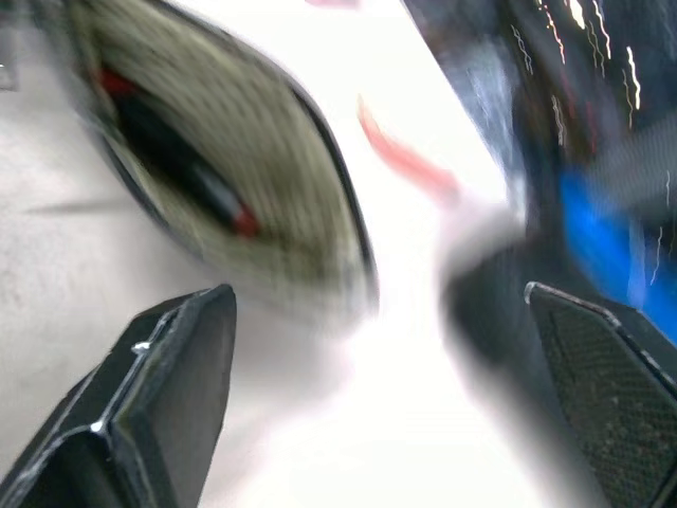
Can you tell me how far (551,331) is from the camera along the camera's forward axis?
0.293ft

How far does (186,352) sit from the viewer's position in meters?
0.068

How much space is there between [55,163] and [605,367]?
22.7cm

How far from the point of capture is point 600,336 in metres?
0.072

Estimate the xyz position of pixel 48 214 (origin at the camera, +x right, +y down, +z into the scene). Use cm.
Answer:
(-12.7, -1.8, 18.4)

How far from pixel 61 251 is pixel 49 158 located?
5.0 centimetres

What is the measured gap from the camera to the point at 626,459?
0.068 meters

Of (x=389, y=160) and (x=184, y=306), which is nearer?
(x=184, y=306)

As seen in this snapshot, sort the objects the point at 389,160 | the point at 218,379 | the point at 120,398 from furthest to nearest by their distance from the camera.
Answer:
the point at 389,160 → the point at 218,379 → the point at 120,398

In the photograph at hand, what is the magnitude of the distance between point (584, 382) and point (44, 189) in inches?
8.53

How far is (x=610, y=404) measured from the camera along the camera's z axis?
7.1cm

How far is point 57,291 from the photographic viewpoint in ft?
0.564

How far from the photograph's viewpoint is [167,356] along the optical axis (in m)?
0.063

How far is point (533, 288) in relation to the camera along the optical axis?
9.6cm

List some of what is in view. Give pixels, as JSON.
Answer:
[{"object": "red marker", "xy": [174, 159]}]

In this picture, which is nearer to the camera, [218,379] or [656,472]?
[656,472]

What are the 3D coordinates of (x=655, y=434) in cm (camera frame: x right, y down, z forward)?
(4.7, 2.7, 6.1)
